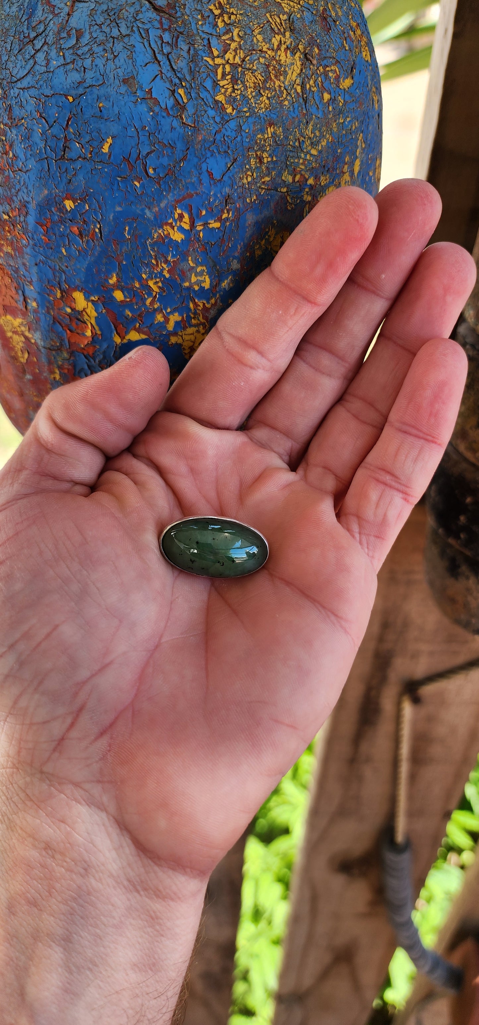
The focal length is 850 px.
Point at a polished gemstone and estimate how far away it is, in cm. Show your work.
Position in the image: (213, 546)
Opposite edges: (160, 541), (267, 553)
Size in the image = √((267 - 160)² + (553 - 541)²) = 108 px
Actual size ≈ 2.7 cm
Depth = focal length · actual size / size in the image = 850 · 2.7 / 108 = 21.2 cm
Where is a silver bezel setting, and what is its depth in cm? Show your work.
Position in the image: (213, 518)
Opposite edges: (158, 539), (269, 551)
Size in the image = √((269 - 158)² + (551 - 539)²) = 112 px
Actual size ≈ 2.9 cm
Depth = focal length · actual size / size in the image = 850 · 2.9 / 112 = 22.0 cm
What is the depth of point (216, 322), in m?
0.211
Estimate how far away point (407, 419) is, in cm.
22.8
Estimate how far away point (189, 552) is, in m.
0.217
